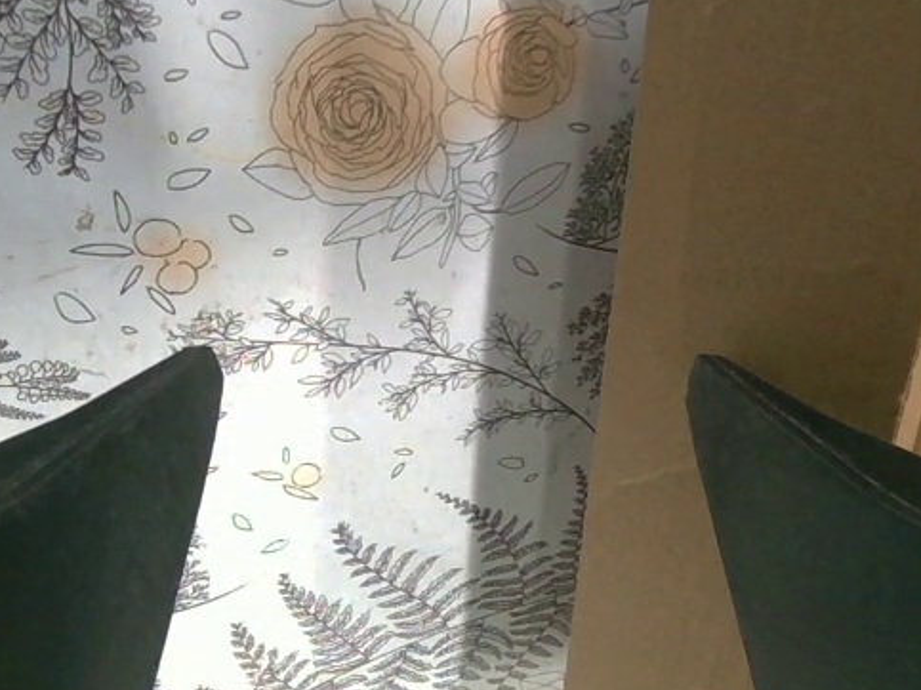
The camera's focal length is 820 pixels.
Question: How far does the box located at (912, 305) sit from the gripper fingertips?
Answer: 7.5 cm

